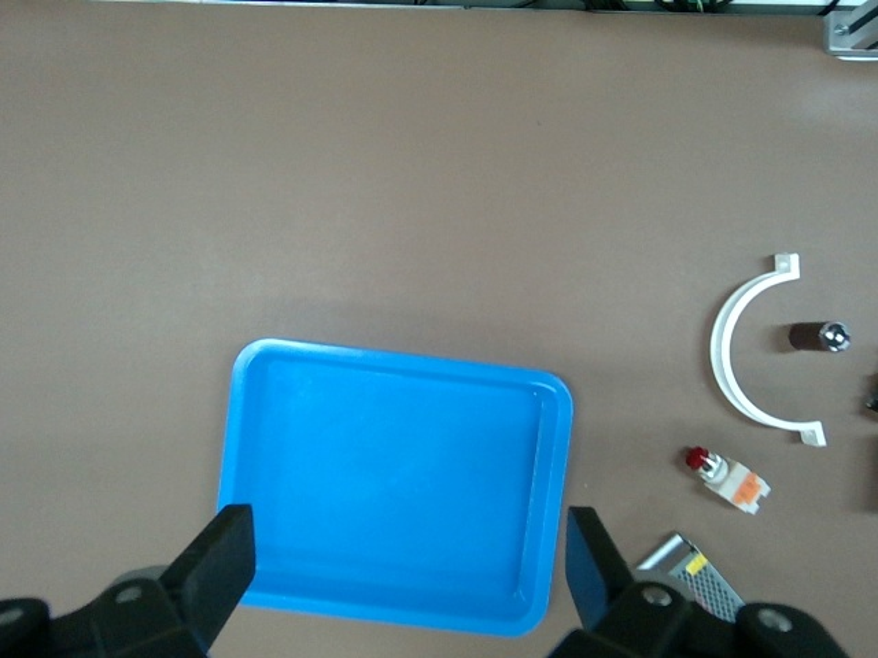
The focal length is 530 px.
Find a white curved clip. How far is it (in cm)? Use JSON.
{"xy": [785, 273], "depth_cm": 53.7}
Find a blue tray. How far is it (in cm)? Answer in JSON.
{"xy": [401, 476], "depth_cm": 53.8}
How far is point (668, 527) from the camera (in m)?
0.544
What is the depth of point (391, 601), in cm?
52.0
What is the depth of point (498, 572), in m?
0.539
